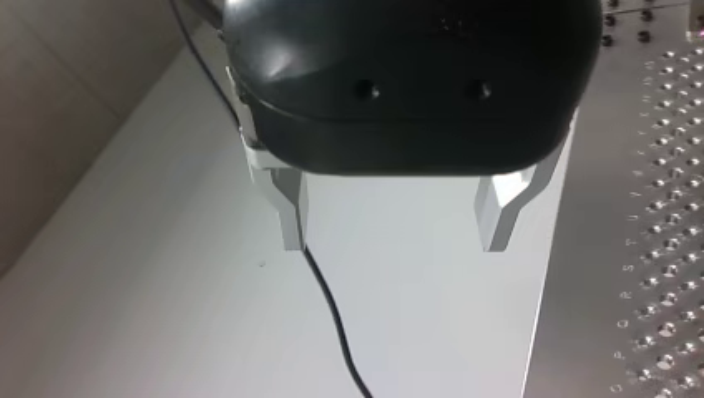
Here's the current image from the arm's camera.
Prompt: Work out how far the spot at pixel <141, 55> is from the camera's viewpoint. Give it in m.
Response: 2.384m

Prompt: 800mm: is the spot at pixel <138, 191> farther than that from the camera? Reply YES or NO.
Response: YES

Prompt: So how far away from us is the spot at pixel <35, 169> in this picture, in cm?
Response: 199.7cm

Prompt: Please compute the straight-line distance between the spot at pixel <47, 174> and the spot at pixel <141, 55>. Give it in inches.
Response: 28.5in

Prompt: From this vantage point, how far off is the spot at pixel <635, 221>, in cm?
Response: 34.5cm

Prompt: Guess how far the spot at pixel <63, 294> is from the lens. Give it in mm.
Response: 1669mm

